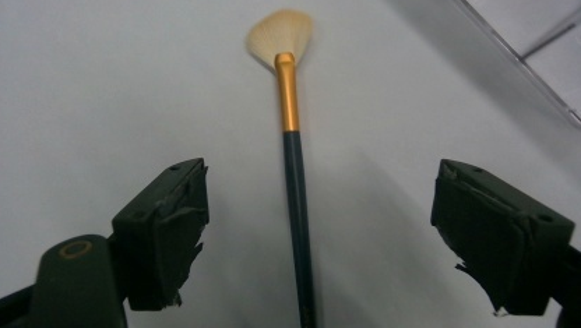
Query: Looking at this photo, what's the depth of the fan brush @ [296, 204]? Give it in centimetres. Return JSON.
Result: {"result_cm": 12.9}
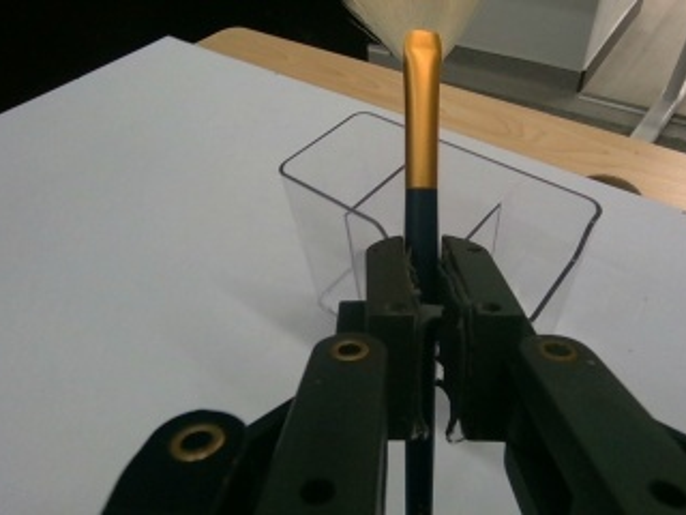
Query: Looking at this photo, what's the depth of the point at [352, 43]? Give it in centimetres. Return JSON.
Result: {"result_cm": 139.9}
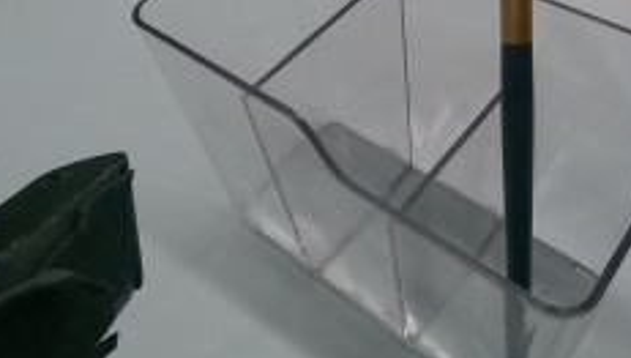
Query: Looking at this photo, what's the depth of the paintbrush @ [517, 135]? Give it in centimetres. Return JSON.
Result: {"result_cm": 14.0}
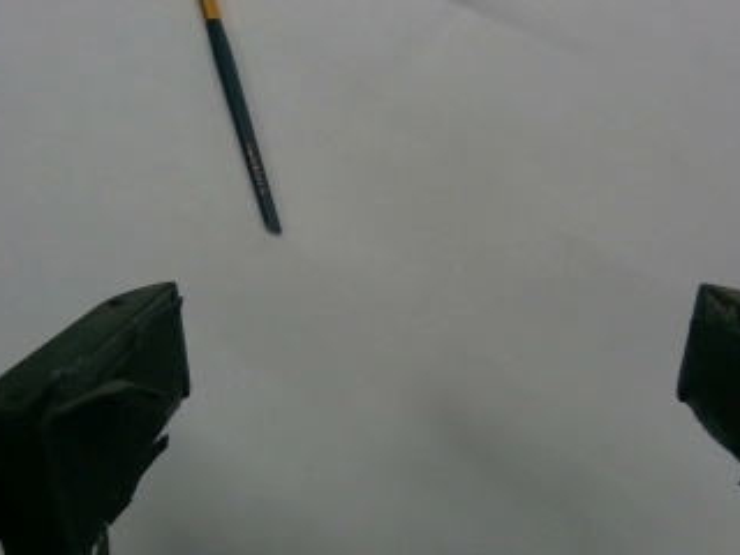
Query: Looking at this photo, what's the depth of the point at [26, 317]? Give it in centimetres. Return JSON.
Result: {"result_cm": 17.7}
